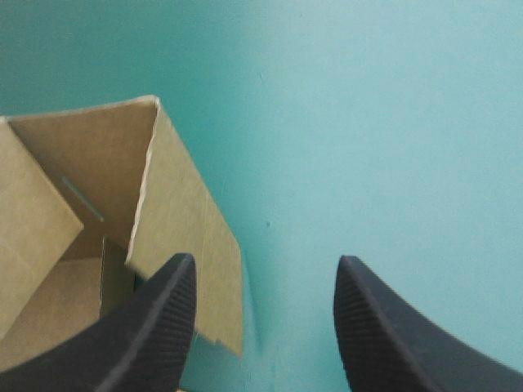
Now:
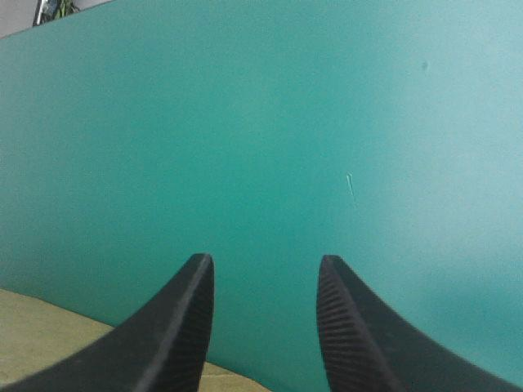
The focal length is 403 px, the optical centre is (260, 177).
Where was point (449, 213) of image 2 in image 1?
[318, 92]
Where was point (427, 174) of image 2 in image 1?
[306, 75]
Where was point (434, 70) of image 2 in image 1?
[305, 25]
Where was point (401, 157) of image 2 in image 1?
[291, 68]
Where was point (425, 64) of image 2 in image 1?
[300, 23]
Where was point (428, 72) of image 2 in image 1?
[302, 26]
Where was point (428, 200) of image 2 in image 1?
[307, 87]
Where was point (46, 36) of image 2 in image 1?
out of view
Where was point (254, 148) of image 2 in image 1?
[193, 71]
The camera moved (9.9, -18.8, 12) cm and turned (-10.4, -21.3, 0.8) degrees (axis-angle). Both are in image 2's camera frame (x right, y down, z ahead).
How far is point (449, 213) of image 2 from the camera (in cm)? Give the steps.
Same point in image 1: (318, 92)
Lens distortion: small
Corrected for the turn = (318, 92) rotated by (10.4, 21.3, -0.8) degrees = (496, -10)
Shift in y = -10 − 213 = -223 px
Pixels from centre = -10 − 177 = -187 px
Depth = (focal length × move down − pixels from centre × move ahead) / shift = (403 × (-18.8) − (-187) × 12) / (-223) = (-7576.4 − (-2244)) / (-223) = -5332.4 / (-223) = 23.9 cm
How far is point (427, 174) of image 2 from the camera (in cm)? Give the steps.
Same point in image 1: (306, 75)
Lens distortion: small
Corrected for the turn = (306, 75) rotated by (10.4, 21.3, -0.8) degrees = (481, -30)
Shift in y = -30 − 174 = -204 px
Pixels from centre = -30 − 177 = -207 px
Depth = (focal length × move down − pixels from centre × move ahead) / shift = (403 × (-18.8) − (-207) × 12) / (-204) = (-7576.4 − (-2484)) / (-204) = -5092.4 / (-204) = 25.0 cm
